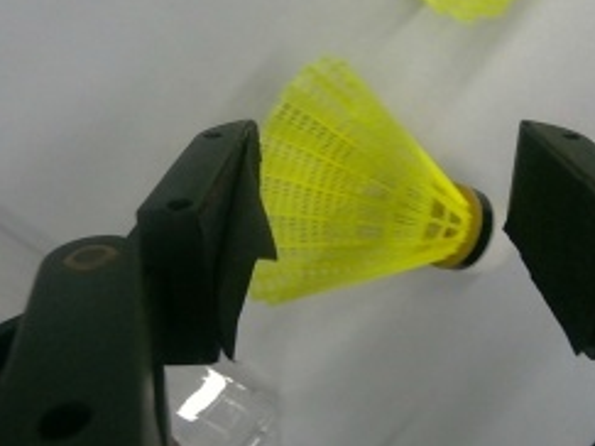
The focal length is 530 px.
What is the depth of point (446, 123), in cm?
17.4
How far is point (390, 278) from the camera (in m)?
0.183
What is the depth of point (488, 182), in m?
0.182
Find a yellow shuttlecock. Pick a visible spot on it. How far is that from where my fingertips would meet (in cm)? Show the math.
Where the fingertips would meet: pixel (383, 173), depth ≈ 10.8 cm
Yellow shuttlecock: pixel (373, 214), depth ≈ 15.5 cm
Ahead = object depth − fingertip depth = 15.5 − 10.8 = 4.7 cm
Right of the fingertips ≈ -0.1 cm
Down from the fingertips ≈ 1.0 cm
Total distance = √(ahead² + right² + down²) = √(4.7² + (-0.1)² + 1.0²) = 4.8 cm
